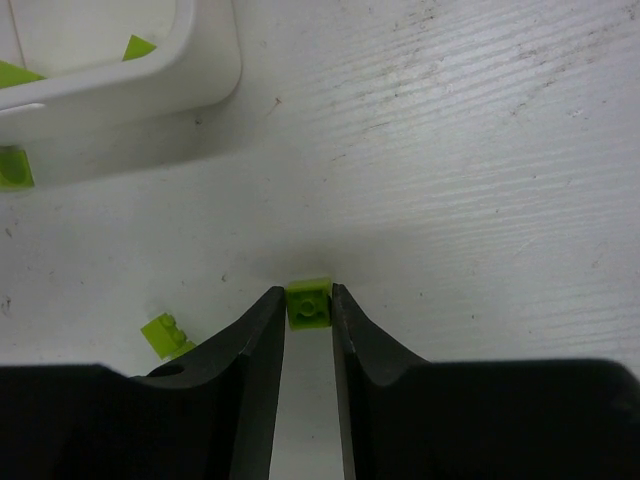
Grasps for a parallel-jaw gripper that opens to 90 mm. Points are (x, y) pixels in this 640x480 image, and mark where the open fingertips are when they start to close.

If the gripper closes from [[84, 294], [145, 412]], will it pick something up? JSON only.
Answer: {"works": false, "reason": "misses"}

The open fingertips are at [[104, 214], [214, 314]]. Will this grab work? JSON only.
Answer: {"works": false, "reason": "misses"}

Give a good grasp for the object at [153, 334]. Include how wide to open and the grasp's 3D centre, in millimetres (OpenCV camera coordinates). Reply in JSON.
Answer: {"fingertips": [[133, 268], [199, 390]], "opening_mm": 59, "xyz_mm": [-66, 37, 167]}

